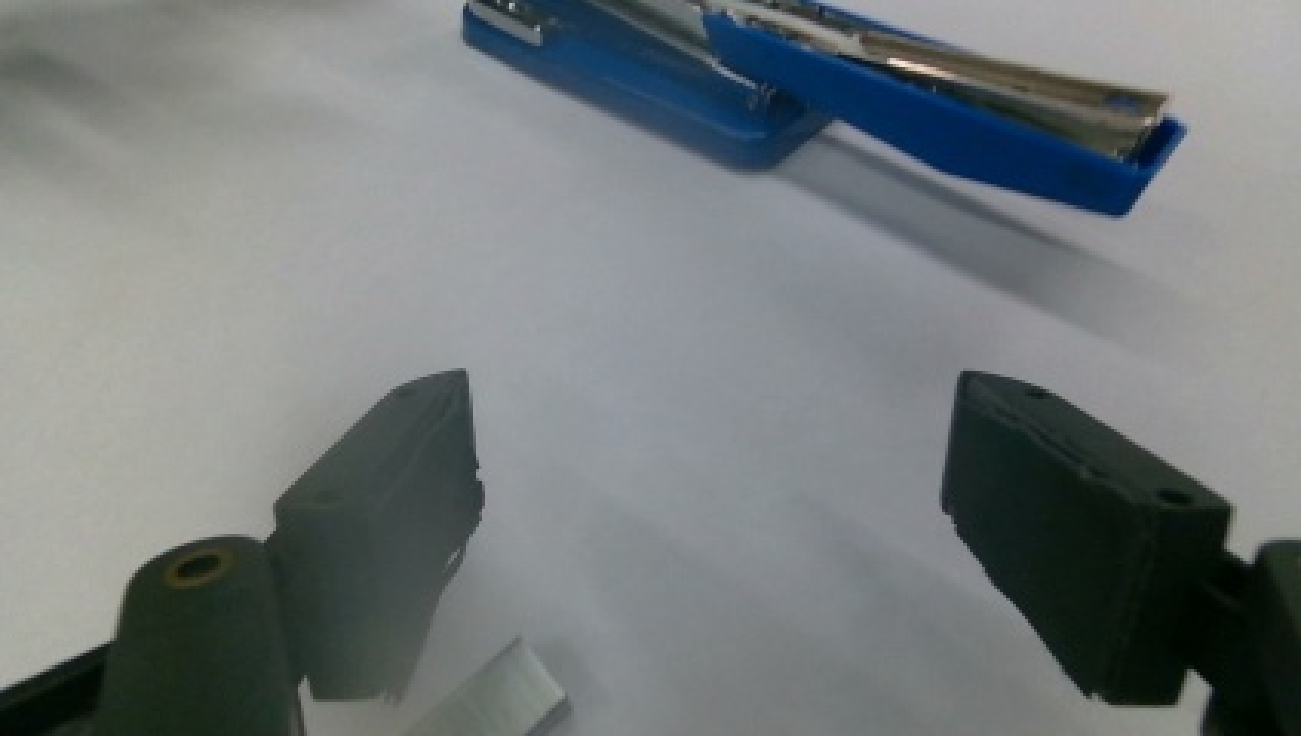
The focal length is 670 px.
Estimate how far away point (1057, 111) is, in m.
0.138
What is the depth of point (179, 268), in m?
0.172
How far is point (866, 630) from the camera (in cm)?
11.4
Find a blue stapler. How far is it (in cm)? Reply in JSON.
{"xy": [734, 72], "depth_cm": 18.4}
